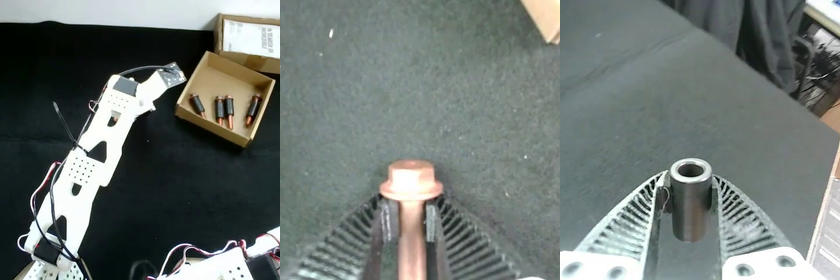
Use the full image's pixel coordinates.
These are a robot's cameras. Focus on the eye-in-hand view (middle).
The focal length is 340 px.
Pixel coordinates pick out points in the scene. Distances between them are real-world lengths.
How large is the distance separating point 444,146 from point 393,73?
34 mm

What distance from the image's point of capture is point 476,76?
0.120 m

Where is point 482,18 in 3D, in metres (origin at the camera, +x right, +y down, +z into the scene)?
(0.022, -0.042, 0.117)

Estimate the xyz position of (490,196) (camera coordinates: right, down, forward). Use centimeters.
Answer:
(2.7, 2.1, 12.8)

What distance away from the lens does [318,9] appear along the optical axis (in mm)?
130

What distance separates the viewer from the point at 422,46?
123 mm

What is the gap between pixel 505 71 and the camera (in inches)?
4.66

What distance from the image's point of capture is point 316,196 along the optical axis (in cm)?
14.5

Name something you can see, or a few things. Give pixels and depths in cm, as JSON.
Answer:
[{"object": "copper bolt", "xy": [411, 239], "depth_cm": 12.0}]

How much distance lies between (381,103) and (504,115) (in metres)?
0.047

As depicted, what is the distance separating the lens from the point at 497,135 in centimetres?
12.3

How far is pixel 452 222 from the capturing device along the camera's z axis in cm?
10.4

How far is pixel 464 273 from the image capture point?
0.277ft
